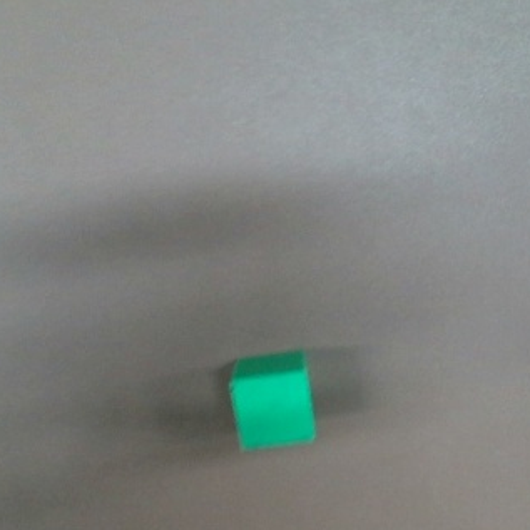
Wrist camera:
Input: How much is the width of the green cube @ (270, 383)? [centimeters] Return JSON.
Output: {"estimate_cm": 3.6}
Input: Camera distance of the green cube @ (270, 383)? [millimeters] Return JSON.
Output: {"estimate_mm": 296}
